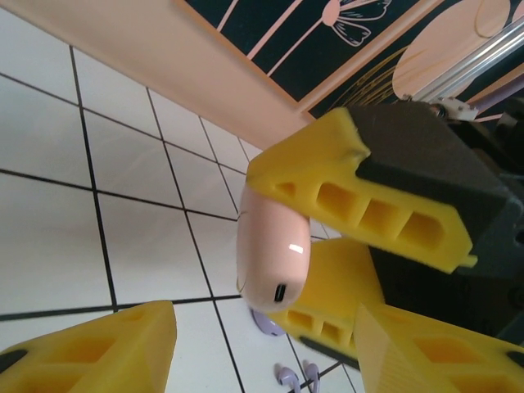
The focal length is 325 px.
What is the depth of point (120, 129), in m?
0.34
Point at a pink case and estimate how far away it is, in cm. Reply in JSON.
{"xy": [274, 254], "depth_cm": 9.5}
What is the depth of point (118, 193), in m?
0.29
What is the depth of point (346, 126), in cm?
9.5
